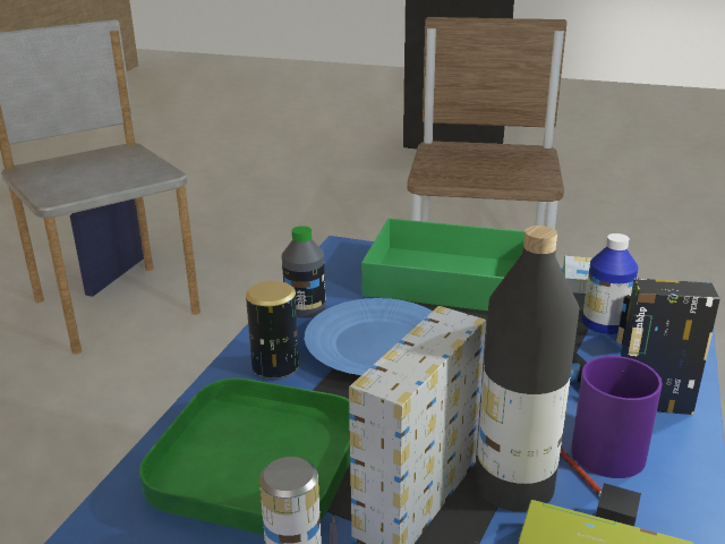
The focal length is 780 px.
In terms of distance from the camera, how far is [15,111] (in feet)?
7.578

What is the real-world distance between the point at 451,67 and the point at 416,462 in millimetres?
1873

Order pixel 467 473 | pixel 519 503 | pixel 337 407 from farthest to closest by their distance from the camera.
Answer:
pixel 337 407 > pixel 467 473 > pixel 519 503

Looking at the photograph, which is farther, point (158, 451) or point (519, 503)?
point (158, 451)

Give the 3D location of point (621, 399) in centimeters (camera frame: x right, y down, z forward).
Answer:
(27.9, 13.7, 84.2)

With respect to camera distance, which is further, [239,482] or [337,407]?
[337,407]

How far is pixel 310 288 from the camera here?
3.915 feet

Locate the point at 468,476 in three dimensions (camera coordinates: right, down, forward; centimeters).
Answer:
(12.1, 23.4, 89.3)

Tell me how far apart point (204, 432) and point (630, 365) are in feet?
1.697

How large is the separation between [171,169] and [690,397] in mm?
1736

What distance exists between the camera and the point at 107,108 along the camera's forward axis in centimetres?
246.6

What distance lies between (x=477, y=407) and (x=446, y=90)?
1750mm

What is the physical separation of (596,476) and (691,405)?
0.186m

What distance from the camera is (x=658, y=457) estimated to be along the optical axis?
922 mm

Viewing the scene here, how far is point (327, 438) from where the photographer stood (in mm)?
951

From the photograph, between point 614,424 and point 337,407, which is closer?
point 614,424

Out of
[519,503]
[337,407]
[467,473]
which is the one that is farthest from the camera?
[337,407]

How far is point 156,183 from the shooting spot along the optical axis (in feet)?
7.332

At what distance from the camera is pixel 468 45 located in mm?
2387

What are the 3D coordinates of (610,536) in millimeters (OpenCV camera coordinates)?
(243, 260, 768)

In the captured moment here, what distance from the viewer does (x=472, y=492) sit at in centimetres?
87.0

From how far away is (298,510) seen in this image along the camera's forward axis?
695 millimetres

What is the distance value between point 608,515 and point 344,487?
283 millimetres
